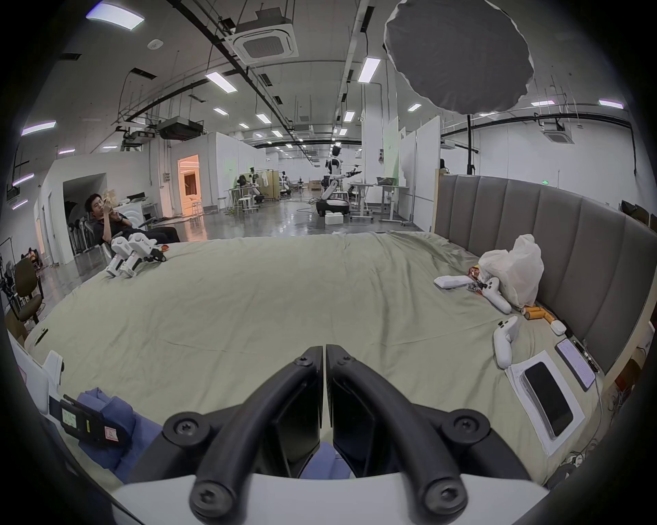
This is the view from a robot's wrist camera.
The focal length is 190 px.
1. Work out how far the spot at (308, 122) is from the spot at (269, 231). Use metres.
5.81
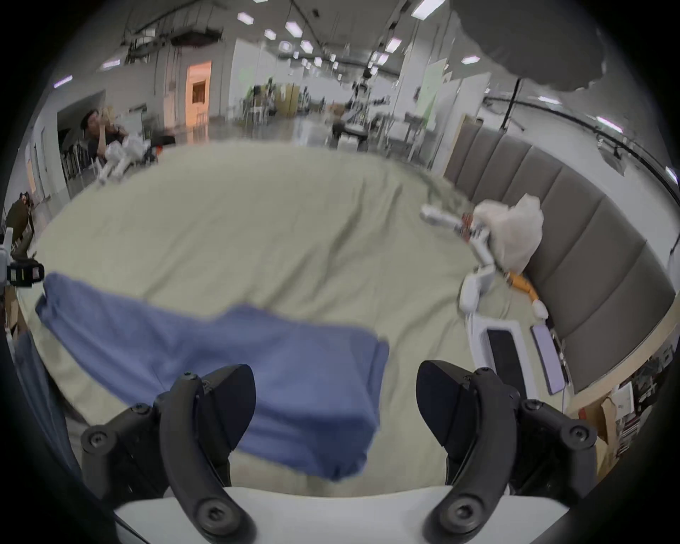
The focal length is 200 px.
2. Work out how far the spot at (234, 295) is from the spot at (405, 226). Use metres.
0.38
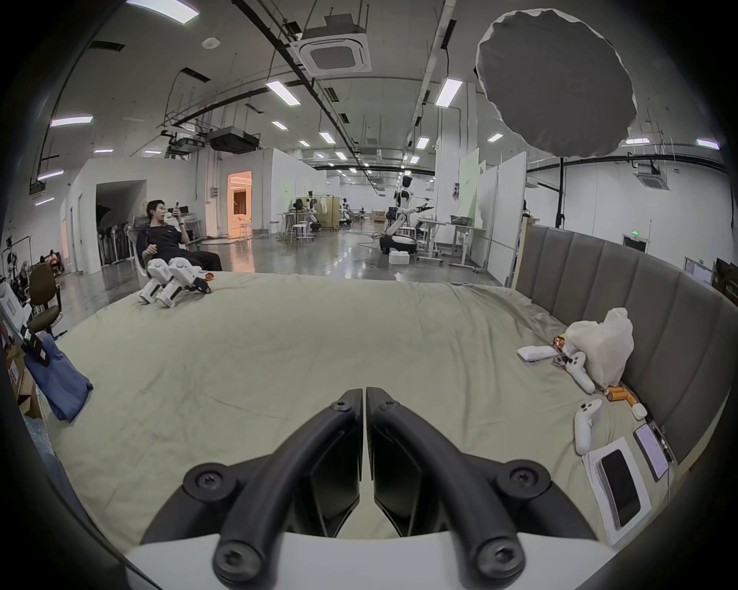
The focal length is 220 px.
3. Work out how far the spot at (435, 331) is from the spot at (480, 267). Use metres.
3.27
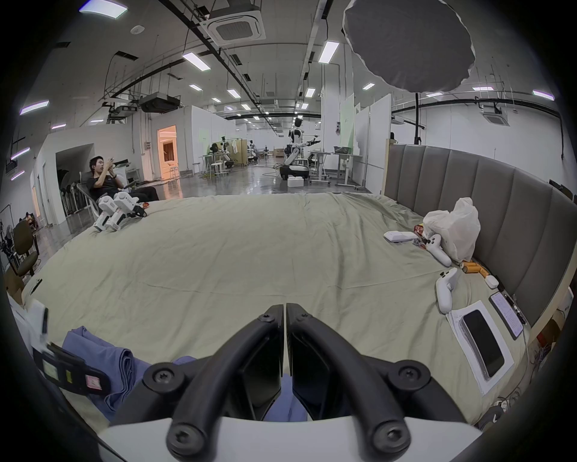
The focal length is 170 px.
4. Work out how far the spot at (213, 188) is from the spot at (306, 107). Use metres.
5.34
